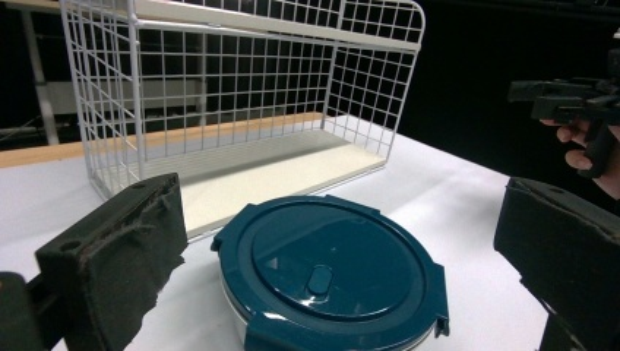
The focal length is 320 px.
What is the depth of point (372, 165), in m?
0.511
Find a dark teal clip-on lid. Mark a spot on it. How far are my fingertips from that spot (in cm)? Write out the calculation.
Where the fingertips would meet: pixel (337, 196), depth ≈ 11.4 cm
Dark teal clip-on lid: pixel (334, 281), depth ≈ 19.0 cm
Forward = object depth − fingertip depth = 19.0 − 11.4 = 7.6 cm
Right of the fingertips ≈ 0.5 cm
Down from the fingertips ≈ 5.6 cm
Distance = √(forward² + right² + down²) = √(7.6² + 0.5² + 5.6²) = 9.5 cm
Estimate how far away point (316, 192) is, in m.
0.421
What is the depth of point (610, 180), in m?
0.361
